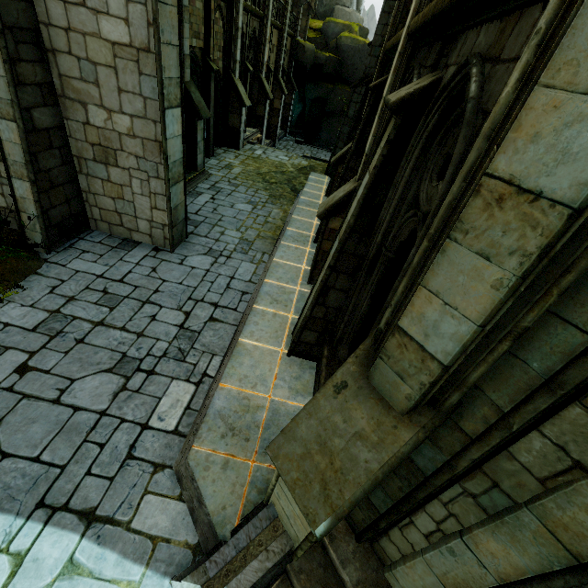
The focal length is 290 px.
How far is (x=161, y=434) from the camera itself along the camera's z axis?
4.70m

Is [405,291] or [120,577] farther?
[120,577]

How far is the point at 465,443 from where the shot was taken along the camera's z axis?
82.1 inches

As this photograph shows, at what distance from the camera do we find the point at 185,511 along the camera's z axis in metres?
4.01

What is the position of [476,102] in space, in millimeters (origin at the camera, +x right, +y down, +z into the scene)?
(1248, -1311, 2012)

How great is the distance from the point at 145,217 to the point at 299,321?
5347 mm

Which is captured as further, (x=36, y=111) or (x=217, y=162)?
(x=217, y=162)

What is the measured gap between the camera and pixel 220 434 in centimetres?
459

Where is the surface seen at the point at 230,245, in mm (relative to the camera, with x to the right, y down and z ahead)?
(-2053, -1551, 9453)

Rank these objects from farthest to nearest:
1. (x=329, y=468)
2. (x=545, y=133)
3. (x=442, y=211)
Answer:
(x=329, y=468)
(x=442, y=211)
(x=545, y=133)

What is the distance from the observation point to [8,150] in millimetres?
6297

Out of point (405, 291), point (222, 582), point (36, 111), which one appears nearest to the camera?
point (405, 291)

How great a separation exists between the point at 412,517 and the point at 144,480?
3.57 metres

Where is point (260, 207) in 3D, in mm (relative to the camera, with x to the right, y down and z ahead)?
(-1394, -3608, 12219)

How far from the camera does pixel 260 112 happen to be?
21.9m

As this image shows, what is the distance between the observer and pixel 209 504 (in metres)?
3.88

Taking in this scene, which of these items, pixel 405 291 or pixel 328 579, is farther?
pixel 328 579

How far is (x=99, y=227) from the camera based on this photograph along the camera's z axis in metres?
8.59

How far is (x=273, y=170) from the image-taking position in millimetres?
16344

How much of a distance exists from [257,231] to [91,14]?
6367 millimetres

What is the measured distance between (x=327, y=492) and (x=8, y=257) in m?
8.42

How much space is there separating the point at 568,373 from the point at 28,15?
962 centimetres

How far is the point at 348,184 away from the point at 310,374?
14.3 feet
